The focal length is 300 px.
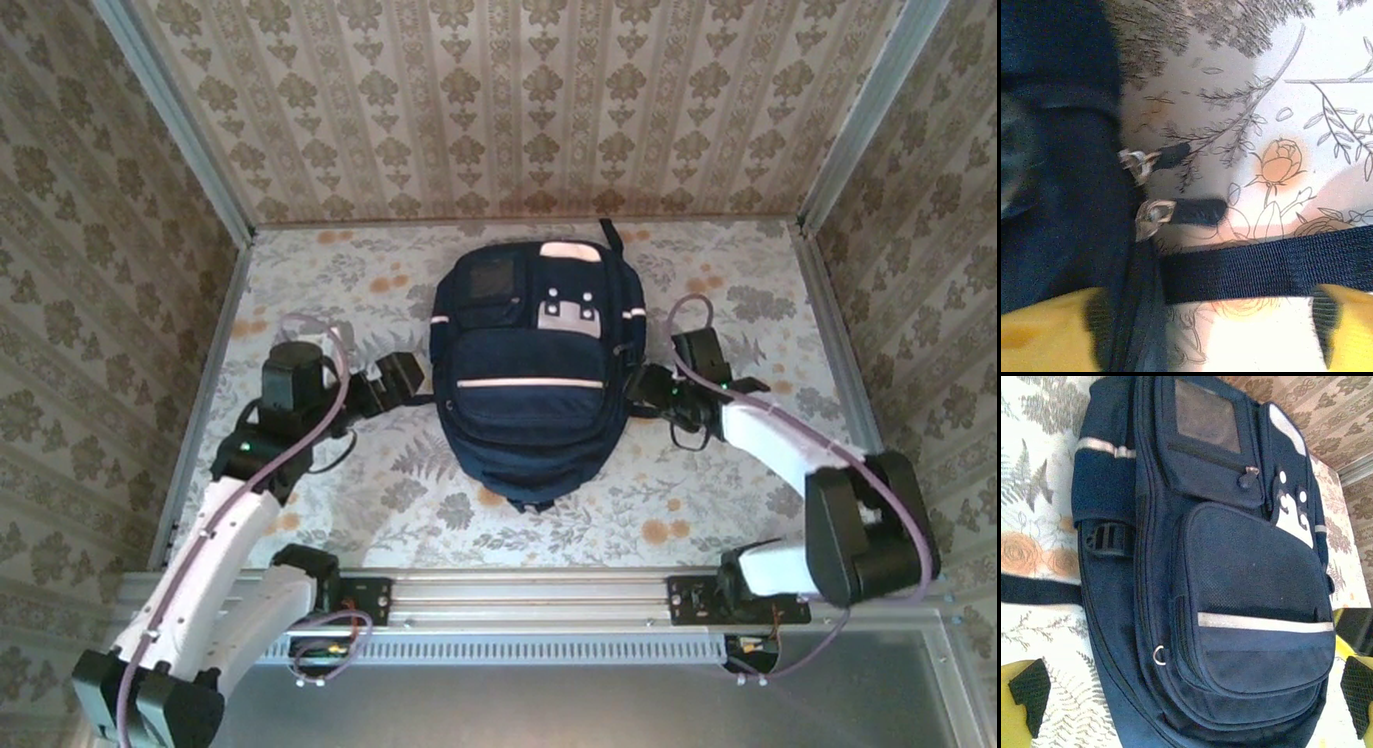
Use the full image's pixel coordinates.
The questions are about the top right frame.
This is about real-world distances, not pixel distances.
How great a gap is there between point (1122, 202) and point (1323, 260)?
3.15 inches

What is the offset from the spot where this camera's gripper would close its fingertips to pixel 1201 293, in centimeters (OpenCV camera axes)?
(0.0, 1.6, 5.0)

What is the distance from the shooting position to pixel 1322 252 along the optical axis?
0.116 meters

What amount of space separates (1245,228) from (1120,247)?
2.30 inches

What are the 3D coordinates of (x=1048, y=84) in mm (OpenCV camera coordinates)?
(-41, -30, 92)

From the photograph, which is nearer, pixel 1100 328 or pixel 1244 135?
pixel 1100 328

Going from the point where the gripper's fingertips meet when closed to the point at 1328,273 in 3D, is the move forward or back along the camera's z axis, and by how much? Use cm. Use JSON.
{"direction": "forward", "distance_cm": 2.2}

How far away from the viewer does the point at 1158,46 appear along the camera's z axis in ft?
0.490

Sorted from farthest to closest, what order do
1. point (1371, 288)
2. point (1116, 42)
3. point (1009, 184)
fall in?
point (1116, 42) → point (1371, 288) → point (1009, 184)

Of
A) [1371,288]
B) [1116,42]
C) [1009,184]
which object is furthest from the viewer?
[1116,42]

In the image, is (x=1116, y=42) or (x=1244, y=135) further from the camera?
(x=1116, y=42)

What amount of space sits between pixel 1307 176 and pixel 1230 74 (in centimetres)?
5.6

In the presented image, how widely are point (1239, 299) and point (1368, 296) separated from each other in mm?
66

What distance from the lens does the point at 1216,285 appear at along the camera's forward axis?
0.140m

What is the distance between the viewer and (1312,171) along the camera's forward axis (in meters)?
0.119

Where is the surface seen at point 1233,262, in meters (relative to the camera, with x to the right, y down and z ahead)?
(0.021, 0.034, 0.136)

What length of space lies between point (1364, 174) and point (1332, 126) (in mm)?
22

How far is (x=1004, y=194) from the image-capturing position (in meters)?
0.078

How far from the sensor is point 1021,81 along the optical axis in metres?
0.090

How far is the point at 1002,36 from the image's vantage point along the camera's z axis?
0.086m

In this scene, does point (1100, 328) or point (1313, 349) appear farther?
point (1313, 349)

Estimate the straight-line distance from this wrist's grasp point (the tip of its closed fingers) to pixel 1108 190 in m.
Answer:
0.047

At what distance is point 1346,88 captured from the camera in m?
0.112

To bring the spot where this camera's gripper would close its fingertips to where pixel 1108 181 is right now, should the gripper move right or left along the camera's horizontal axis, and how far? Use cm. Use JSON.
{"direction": "left", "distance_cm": 3.2}

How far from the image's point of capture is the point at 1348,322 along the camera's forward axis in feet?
0.233

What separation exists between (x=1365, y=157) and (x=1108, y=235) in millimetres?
97

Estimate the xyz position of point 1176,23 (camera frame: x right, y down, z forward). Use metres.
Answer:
(-0.005, -0.078, 0.144)
